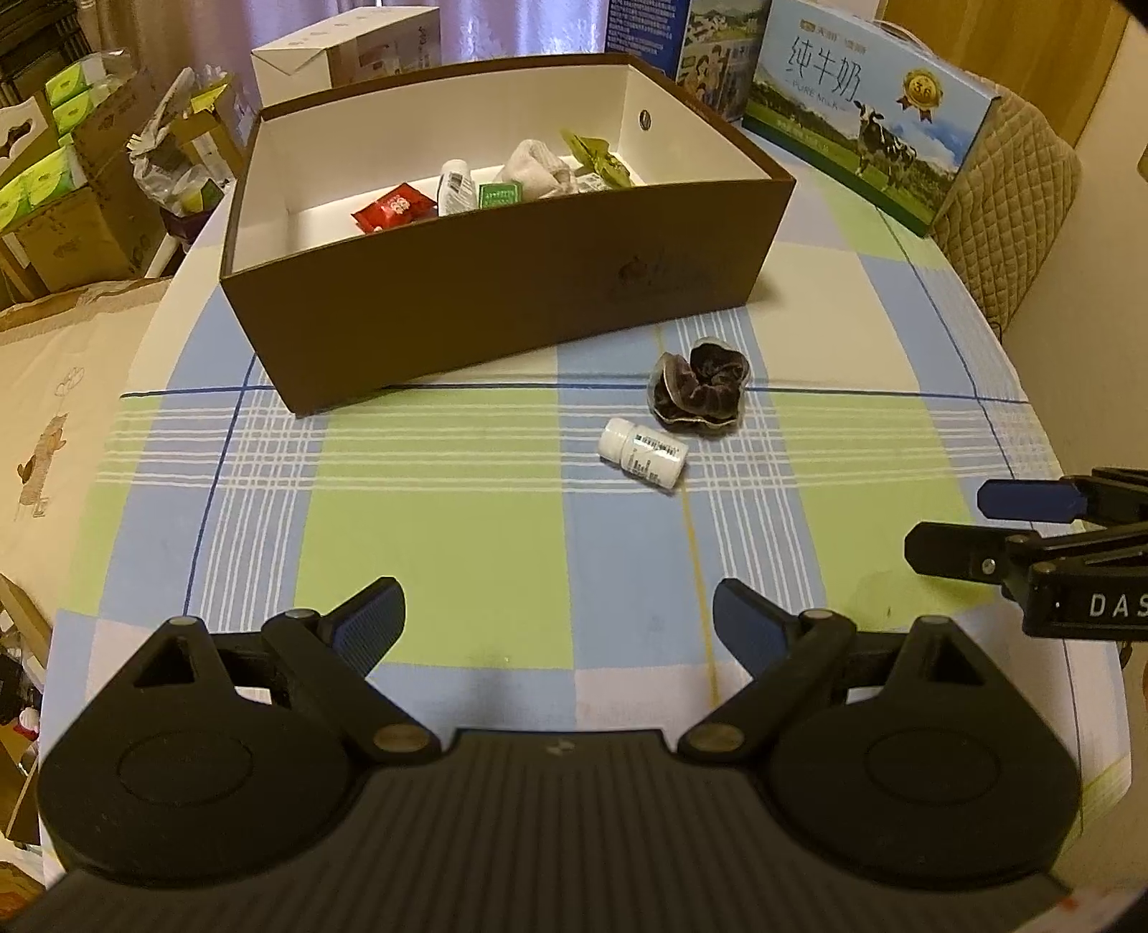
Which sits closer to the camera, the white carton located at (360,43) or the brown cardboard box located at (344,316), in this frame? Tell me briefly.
The brown cardboard box is the nearer one.
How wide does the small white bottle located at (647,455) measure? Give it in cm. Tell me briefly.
Roughly 2.7 centimeters.
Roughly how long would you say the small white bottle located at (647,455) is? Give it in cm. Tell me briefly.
Looks like 4.8 centimeters.
